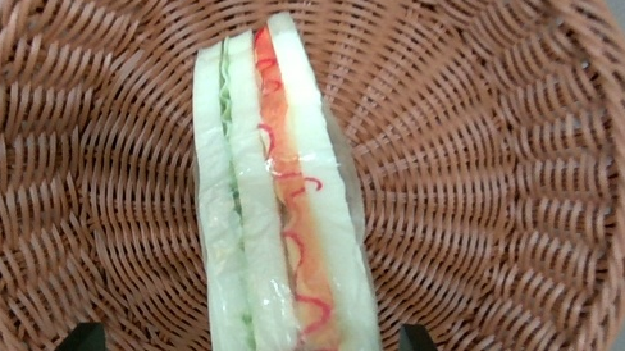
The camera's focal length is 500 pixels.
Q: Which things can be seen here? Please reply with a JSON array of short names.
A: ["sandwich", "woven basket", "dark gripper tips"]
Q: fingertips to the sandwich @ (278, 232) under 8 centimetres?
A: yes
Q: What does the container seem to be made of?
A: Woven wicker or a similar material
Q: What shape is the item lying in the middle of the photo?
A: A long wedge shape
